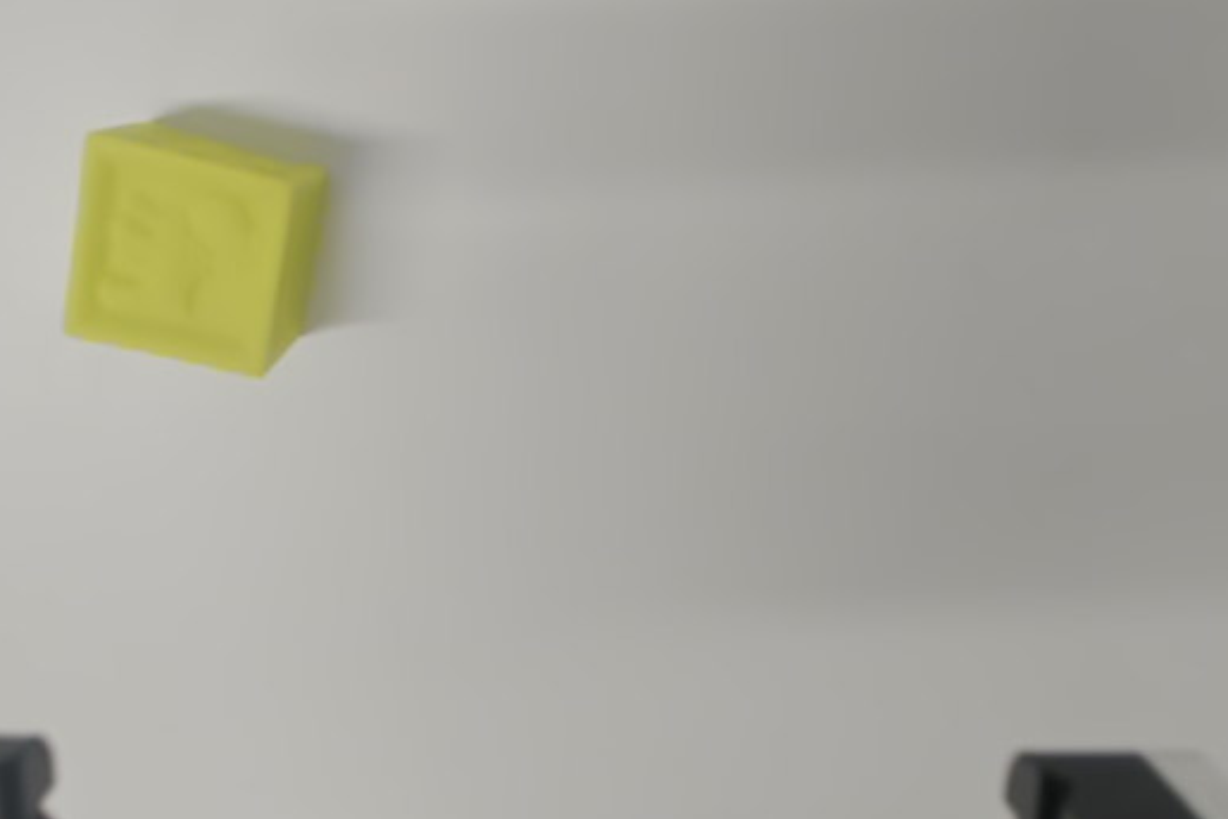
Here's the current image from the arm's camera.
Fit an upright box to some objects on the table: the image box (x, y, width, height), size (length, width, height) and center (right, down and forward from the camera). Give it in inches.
1. yellow cube block: [67, 124, 259, 252], [2.3, 2.2, 2.0], [-4.5, -1.9, 13.2] in

